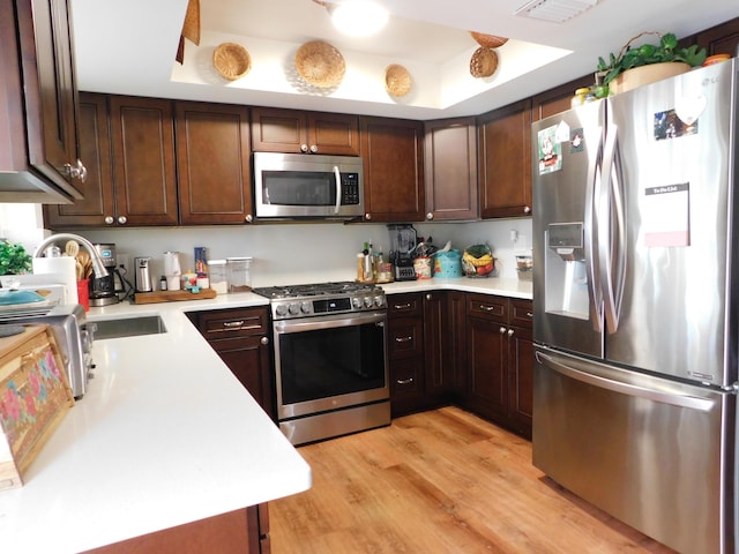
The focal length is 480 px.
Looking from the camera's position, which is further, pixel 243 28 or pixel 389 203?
pixel 389 203

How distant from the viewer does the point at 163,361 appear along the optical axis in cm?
141

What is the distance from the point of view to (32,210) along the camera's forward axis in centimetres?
240

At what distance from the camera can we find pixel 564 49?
2240mm

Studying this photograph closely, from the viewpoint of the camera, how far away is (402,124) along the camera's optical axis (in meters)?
3.48

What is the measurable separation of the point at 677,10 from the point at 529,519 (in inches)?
84.9

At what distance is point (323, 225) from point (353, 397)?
1.29 metres

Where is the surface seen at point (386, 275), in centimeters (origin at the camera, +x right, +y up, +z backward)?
(13, 1, -360)

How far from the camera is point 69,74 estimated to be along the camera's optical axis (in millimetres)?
1224

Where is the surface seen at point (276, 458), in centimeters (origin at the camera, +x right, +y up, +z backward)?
(-15, -29, -76)

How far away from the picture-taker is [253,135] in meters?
3.04

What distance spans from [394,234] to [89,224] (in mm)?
2055

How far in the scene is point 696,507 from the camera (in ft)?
5.45

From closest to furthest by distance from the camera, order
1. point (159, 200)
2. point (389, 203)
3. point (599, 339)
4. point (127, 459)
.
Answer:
1. point (127, 459)
2. point (599, 339)
3. point (159, 200)
4. point (389, 203)

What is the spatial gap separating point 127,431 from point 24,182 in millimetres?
589

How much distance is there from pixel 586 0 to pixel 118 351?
6.80 feet

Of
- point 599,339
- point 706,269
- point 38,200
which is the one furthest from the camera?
point 599,339

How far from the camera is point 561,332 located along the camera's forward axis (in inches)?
84.8

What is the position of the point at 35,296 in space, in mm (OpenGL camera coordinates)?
(-822, -47, -1184)

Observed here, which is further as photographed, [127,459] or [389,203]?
[389,203]

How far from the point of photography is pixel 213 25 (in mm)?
2615

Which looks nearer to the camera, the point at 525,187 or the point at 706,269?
the point at 706,269

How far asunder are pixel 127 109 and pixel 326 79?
115cm
